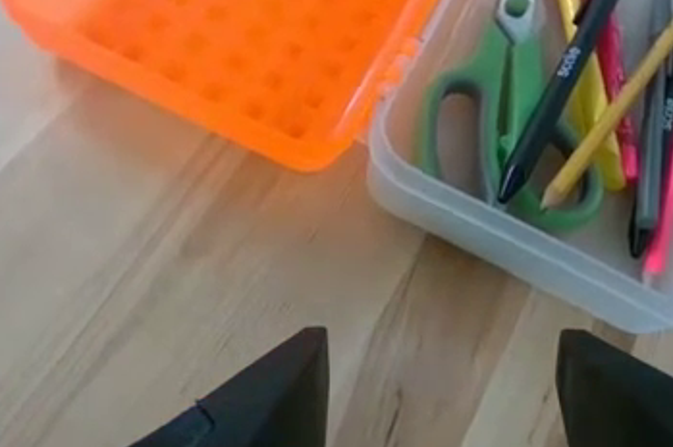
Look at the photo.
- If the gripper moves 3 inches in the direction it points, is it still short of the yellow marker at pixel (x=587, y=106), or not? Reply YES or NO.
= YES
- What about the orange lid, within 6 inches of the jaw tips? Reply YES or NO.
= NO
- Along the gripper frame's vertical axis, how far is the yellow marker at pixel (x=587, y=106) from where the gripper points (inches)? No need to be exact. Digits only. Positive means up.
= +1
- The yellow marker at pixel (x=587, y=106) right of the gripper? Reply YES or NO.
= YES
